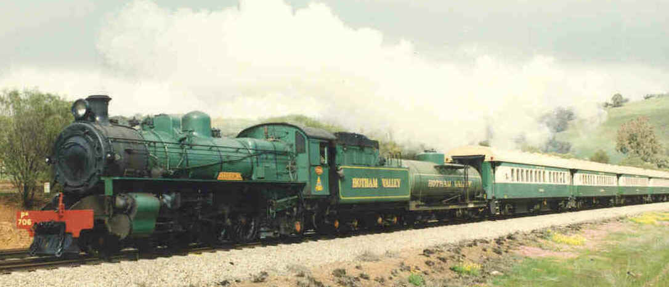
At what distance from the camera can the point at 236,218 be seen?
1617cm

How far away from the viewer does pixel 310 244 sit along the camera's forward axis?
1605 centimetres

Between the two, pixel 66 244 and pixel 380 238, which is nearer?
pixel 66 244

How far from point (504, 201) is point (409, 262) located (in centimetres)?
1726

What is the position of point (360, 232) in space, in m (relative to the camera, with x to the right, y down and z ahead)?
(0.88, 3.00, 20.53)

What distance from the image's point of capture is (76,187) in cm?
1344

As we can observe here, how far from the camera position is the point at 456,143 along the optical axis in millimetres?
37000

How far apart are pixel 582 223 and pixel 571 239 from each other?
679cm

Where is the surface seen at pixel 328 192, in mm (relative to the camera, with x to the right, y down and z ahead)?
(-179, 1499, 18656)

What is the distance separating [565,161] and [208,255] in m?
31.8

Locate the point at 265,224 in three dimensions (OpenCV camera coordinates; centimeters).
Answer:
(-191, 224, 1683)

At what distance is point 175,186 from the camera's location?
1404cm

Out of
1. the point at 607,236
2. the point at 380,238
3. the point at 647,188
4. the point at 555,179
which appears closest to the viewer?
the point at 380,238

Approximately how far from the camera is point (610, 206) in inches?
1911

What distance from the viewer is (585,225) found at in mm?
26000

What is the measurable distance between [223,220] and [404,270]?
501 centimetres

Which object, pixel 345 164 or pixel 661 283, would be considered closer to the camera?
pixel 661 283

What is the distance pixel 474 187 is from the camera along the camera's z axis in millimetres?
28016

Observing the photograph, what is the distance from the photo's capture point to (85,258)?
519 inches

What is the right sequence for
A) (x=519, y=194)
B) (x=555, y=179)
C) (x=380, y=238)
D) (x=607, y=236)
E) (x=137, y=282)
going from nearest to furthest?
(x=137, y=282) → (x=380, y=238) → (x=607, y=236) → (x=519, y=194) → (x=555, y=179)

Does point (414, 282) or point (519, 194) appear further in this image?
point (519, 194)

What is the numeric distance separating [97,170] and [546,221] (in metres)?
20.6

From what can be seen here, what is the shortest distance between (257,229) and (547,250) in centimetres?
897
